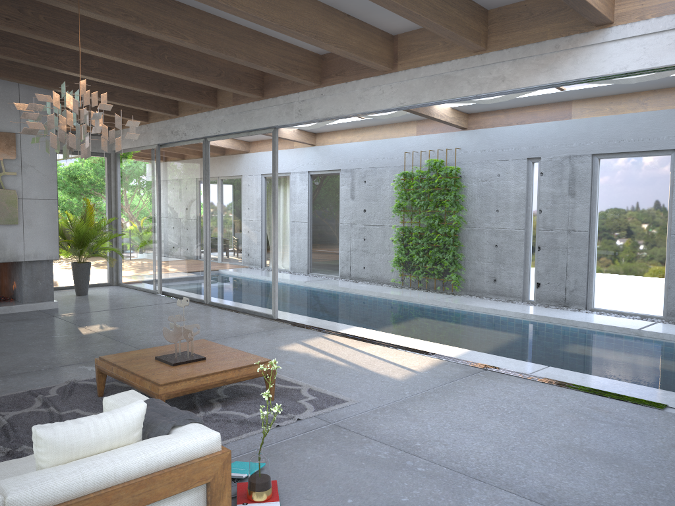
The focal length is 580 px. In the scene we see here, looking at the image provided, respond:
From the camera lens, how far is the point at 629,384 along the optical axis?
213 inches

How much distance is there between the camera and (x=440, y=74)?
19.8 feet

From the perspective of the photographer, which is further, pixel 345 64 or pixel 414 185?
pixel 414 185

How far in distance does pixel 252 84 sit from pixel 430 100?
291 cm

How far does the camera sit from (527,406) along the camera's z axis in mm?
4771

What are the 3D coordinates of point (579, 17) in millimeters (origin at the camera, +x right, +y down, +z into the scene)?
(2061, -2010, 4987)

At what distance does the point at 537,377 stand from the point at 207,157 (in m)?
6.27

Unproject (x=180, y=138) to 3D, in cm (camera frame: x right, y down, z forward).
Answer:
(-265, -193, 985)

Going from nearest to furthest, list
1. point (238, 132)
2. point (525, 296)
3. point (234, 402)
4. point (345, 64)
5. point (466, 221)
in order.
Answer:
point (234, 402)
point (345, 64)
point (238, 132)
point (525, 296)
point (466, 221)

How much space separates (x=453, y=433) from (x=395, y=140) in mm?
8637

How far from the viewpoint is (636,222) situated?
8.83m

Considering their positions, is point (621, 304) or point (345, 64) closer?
point (345, 64)

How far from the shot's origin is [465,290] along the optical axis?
1098 cm

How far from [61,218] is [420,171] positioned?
274 inches

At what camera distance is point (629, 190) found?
8887mm

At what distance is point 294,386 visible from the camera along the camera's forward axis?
523 cm

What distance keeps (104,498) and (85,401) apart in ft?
8.58

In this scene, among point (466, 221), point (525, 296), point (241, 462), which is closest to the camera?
point (241, 462)

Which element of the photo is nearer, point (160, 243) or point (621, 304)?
point (621, 304)

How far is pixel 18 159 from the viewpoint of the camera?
28.6ft

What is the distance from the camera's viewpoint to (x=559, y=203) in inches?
378

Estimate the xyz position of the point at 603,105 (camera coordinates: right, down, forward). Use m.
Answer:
(4.15, -2.31, 9.12)

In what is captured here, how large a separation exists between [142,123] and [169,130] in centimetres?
101
